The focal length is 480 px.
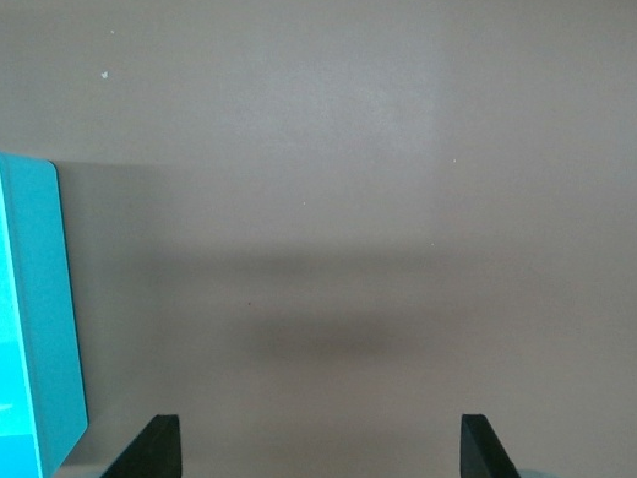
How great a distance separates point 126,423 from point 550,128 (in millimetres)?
566

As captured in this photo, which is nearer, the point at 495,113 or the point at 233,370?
the point at 495,113

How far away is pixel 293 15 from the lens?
46.3 centimetres

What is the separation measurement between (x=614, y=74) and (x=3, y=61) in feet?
1.993

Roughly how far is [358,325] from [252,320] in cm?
11.5

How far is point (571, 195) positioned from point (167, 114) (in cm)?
42.8

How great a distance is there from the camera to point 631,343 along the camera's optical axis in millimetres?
520

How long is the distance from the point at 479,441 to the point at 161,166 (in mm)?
440

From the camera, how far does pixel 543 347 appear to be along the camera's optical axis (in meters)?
0.522

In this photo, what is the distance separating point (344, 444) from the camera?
0.549 m

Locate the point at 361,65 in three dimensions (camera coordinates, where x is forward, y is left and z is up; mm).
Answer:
(470, -43, 172)

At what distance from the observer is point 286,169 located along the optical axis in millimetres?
492

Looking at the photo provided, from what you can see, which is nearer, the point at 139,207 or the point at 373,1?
the point at 373,1

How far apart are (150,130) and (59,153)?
0.095 meters

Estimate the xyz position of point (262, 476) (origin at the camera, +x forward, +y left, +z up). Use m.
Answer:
(0.559, 0.065, -0.279)

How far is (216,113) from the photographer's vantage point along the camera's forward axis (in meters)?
0.483

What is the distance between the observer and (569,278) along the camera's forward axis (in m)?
0.507

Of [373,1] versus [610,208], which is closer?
[373,1]

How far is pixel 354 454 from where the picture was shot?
1.810 ft

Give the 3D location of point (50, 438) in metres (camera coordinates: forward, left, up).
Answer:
(0.469, 0.256, -0.191)

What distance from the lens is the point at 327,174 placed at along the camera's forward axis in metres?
0.492
